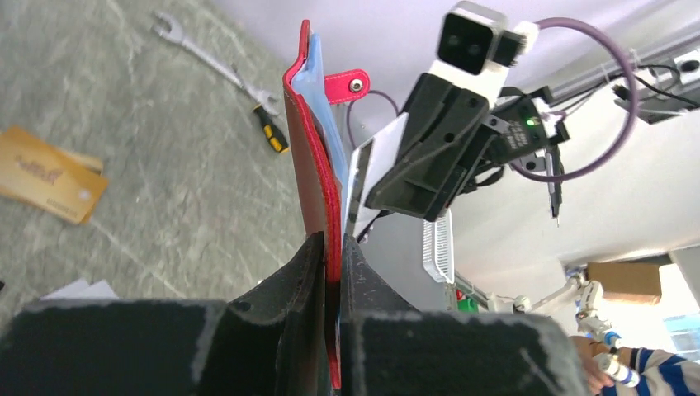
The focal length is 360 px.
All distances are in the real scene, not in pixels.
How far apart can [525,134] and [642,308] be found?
8.183ft

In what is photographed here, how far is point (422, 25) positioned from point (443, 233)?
54.7cm

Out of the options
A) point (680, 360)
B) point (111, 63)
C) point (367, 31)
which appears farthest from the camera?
point (680, 360)

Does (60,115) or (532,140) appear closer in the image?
(532,140)

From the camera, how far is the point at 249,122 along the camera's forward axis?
22.15 inches

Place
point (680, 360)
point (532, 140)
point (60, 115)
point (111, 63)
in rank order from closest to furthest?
1. point (532, 140)
2. point (60, 115)
3. point (111, 63)
4. point (680, 360)

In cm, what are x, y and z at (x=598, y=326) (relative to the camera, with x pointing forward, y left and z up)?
(108.1, -76.6, -38.7)

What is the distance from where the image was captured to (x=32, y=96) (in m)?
0.335

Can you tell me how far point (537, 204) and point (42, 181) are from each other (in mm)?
1695

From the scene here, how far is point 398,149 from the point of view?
0.242m

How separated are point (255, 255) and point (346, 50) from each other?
452 mm

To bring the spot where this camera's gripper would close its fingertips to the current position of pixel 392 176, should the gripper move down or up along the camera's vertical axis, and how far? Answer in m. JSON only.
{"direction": "up", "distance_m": 0.033}

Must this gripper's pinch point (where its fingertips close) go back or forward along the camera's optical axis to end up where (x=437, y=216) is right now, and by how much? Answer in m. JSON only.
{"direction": "forward", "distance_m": 0.135}

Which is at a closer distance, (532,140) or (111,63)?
(532,140)

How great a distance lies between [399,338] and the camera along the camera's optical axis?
0.105 ft

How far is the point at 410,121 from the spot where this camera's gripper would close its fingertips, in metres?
0.142

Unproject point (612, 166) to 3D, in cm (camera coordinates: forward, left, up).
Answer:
(131.4, -98.3, 12.7)

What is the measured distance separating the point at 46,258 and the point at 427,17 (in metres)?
0.652

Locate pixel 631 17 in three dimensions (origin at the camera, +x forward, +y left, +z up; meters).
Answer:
(0.681, -0.545, 0.353)

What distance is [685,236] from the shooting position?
6.254 feet

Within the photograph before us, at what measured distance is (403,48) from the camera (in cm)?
70.0

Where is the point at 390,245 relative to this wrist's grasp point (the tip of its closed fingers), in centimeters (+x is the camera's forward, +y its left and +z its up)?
(64.5, -9.9, -8.3)

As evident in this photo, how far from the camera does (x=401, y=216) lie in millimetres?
891

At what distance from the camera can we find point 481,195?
1.500 meters

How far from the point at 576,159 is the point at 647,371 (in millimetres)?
680

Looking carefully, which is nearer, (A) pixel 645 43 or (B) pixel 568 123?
(A) pixel 645 43

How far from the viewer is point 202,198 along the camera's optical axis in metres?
0.448
